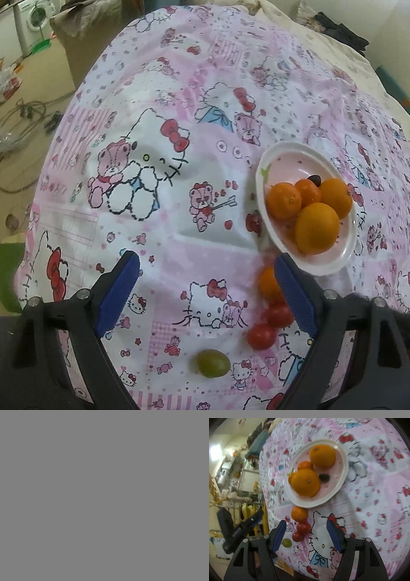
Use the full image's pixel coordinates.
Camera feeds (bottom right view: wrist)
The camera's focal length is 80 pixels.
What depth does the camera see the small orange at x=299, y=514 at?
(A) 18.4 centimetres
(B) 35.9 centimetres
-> A
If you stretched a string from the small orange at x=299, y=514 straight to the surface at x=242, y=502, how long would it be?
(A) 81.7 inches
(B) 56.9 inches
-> B
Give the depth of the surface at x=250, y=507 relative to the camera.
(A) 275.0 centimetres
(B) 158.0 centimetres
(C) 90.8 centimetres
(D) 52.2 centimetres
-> B
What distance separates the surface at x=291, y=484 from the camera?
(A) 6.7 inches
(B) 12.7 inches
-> A
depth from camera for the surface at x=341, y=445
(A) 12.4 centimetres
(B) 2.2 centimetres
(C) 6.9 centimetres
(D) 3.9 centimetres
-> A
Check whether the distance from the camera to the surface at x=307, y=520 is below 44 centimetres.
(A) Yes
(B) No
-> A
